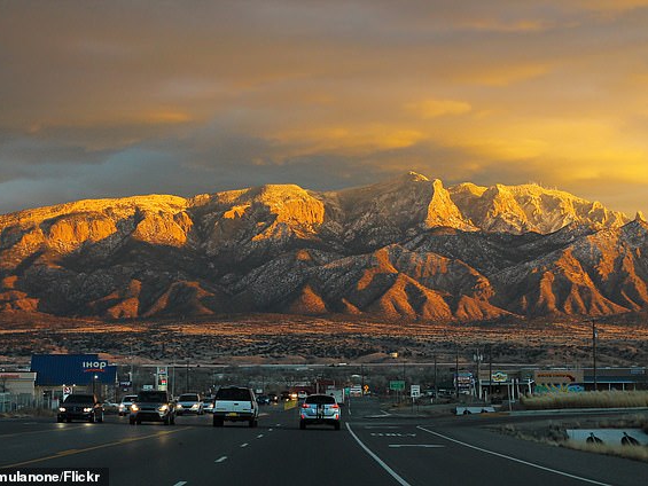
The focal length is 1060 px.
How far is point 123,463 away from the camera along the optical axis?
87.0 feet

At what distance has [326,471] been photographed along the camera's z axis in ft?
83.5

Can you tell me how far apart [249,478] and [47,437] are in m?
17.4

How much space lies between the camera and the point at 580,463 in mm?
31098

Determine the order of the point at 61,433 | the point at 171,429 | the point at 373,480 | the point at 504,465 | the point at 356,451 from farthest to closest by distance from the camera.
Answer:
the point at 171,429
the point at 61,433
the point at 356,451
the point at 504,465
the point at 373,480

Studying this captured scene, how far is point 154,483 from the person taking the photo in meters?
21.8

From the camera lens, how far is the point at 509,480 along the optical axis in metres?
24.2

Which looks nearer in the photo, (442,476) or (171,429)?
(442,476)

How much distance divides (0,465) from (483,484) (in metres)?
11.0

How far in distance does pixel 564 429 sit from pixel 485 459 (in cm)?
2796

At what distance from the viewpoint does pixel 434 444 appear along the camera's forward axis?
39.6 metres

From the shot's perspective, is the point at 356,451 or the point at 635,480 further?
the point at 356,451

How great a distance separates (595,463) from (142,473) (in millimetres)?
14238

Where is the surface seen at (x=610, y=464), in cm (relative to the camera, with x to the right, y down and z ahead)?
(830, 642, 3082)

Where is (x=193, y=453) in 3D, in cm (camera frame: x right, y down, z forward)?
(-385, 619, 3130)

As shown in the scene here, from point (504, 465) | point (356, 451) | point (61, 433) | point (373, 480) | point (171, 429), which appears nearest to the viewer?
point (373, 480)

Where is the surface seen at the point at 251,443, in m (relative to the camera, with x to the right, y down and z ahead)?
(-2.58, 7.14, 37.93)

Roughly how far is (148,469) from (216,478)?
8.76ft

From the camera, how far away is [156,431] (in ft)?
151

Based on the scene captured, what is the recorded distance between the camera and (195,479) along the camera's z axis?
2280cm

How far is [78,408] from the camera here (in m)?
57.5

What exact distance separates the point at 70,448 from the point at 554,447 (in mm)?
18620
